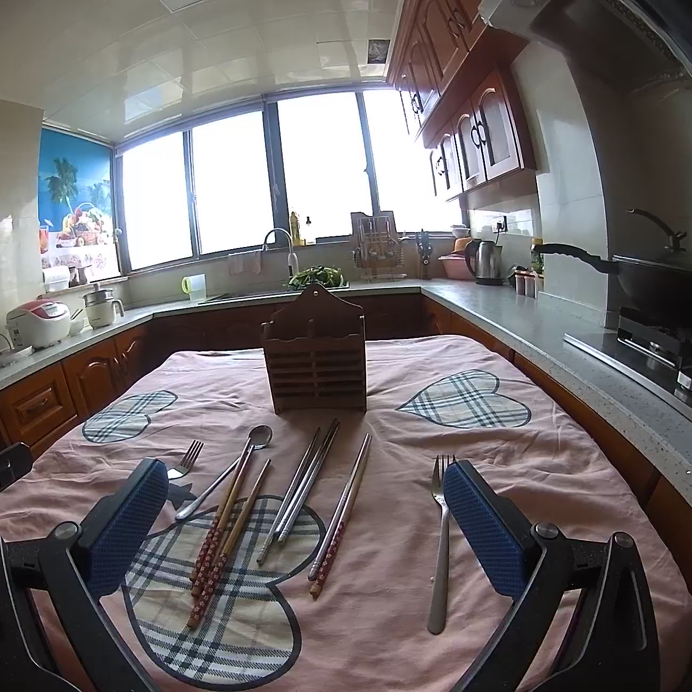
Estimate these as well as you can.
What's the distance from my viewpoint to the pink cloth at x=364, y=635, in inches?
6.2 inches
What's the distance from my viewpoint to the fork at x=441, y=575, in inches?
7.6 inches
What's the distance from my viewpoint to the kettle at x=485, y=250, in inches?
53.4 inches
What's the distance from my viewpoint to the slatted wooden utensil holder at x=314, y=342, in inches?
17.8 inches
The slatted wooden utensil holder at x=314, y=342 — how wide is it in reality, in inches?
5.6 inches
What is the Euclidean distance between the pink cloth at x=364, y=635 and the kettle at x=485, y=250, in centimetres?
163.8 centimetres
